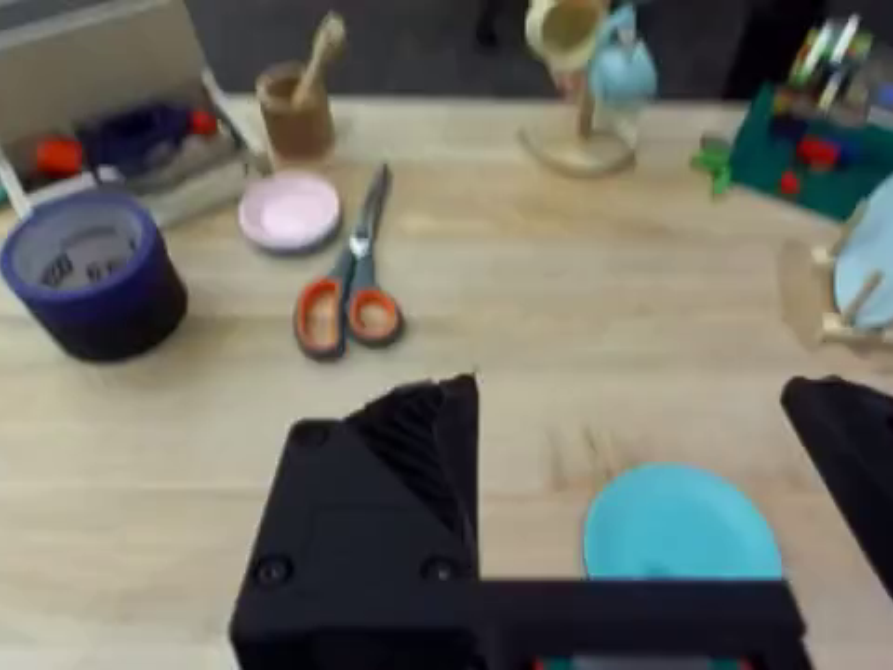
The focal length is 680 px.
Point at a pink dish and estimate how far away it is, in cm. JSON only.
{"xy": [291, 201], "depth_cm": 55.9}
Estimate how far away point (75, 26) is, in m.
0.514
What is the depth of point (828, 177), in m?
0.598
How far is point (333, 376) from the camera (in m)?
0.473
